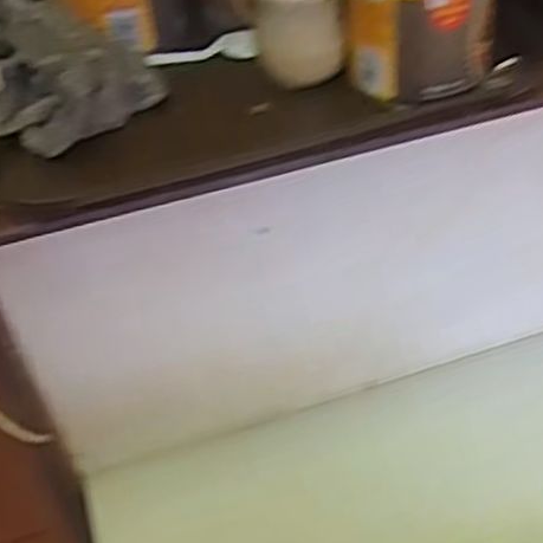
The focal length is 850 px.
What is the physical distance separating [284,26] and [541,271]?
13.81 inches

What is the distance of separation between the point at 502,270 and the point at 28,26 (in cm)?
44.2

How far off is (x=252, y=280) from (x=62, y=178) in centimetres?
18.2

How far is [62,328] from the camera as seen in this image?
669mm

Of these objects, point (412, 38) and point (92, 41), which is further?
point (92, 41)

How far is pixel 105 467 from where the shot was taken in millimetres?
779

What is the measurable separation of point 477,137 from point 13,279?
34.2 cm

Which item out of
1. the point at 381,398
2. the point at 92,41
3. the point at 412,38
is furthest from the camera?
the point at 381,398

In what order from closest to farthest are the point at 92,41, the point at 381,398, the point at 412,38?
the point at 412,38 < the point at 92,41 < the point at 381,398

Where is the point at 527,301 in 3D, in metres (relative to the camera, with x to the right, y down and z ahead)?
(0.247, 0.029, 0.808)

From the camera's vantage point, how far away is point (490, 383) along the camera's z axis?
33.79 inches

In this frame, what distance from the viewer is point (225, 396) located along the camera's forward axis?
2.523 feet

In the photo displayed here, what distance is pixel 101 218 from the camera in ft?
1.807

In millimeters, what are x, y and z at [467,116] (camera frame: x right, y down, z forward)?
(137, -108, 589)

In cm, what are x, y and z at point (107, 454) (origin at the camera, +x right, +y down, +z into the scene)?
(-14.8, 16.6, 77.3)

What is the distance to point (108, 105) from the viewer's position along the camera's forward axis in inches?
23.28

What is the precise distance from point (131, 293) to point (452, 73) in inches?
11.16

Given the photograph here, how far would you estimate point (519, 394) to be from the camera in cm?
86.4

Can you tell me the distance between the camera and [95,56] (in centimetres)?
62.1

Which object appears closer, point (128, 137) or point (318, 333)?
point (128, 137)

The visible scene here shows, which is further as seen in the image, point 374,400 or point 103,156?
point 374,400

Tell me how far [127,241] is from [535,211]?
1.127 ft

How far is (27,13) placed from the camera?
0.635 meters
